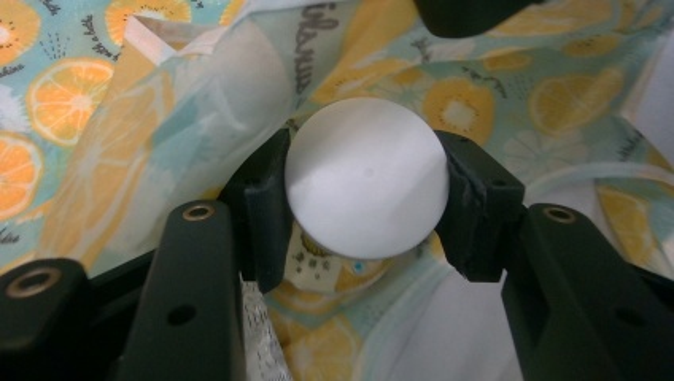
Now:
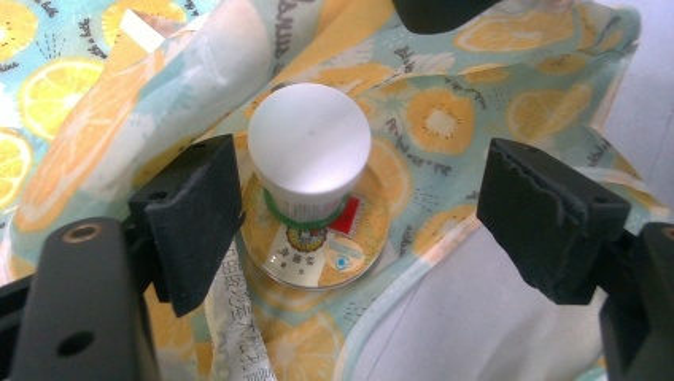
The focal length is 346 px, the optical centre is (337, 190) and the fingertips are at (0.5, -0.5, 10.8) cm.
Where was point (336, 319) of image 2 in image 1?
[353, 323]
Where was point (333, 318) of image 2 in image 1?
[350, 322]
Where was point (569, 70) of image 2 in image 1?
[599, 51]
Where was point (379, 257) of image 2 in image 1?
[396, 261]
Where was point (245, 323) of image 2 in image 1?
[262, 329]
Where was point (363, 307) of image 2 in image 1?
[380, 311]
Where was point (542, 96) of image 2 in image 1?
[568, 82]
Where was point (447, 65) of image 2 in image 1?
[466, 51]
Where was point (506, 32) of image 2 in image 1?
[535, 19]
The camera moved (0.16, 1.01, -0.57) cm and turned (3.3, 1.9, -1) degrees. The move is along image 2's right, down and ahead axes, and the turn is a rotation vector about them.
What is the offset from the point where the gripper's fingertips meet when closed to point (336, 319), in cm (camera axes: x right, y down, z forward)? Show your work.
Match in image 1: (353, 323)
Lens distortion: small
With the camera's turn undone = (353, 323) rotated by (-3.3, -1.9, 1) degrees = (339, 346)
Parallax in y = 346 - 319 = 27 px
Pixels from centre = 346 - 190 = 156 px
Depth = (focal length × move down - pixels from centre × move ahead) / parallax = (346 × 1.01 - 156 × (-0.57)) / 27 = (349.46 - (-88.92)) / 27 = 438.38 / 27 = 16.2 cm
Right of the camera = (x - centre x) × depth / focal length = (336 - 337) × 16.2 / 346 = 0.0 cm
Down from the camera = (y - centre y) × depth / focal length = (319 - 190) × 16.2 / 346 = 6.0 cm
From the fingertips = (right, down, depth) - fingertips = (0.0, 6.0, 16.2) - (0.5, -0.5, 10.8) = (-0.5, 6.5, 5.4) cm
Between the fingers? no
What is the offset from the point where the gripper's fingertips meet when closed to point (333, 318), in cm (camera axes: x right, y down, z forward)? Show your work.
Match in image 1: (350, 322)
Lens distortion: small
With the camera's turn undone = (350, 322) rotated by (-3.3, -1.9, 1) degrees = (336, 345)
Parallax in y = 345 - 318 = 27 px
Pixels from centre = 345 - 190 = 155 px
Depth = (focal length × move down - pixels from centre × move ahead) / parallax = (346 × 1.01 - 155 × (-0.57)) / 27 = (349.46 - (-88.35)) / 27 = 437.81 / 27 = 16.2 cm
Right of the camera = (x - centre x) × depth / focal length = (333 - 337) × 16.2 / 346 = -0.2 cm
Down from the camera = (y - centre y) × depth / focal length = (318 - 190) × 16.2 / 346 = 6.0 cm
From the fingertips = (right, down, depth) - fingertips = (-0.2, 6.0, 16.2) - (0.5, -0.5, 10.8) = (-0.7, 6.5, 5.4) cm
Between the fingers? no
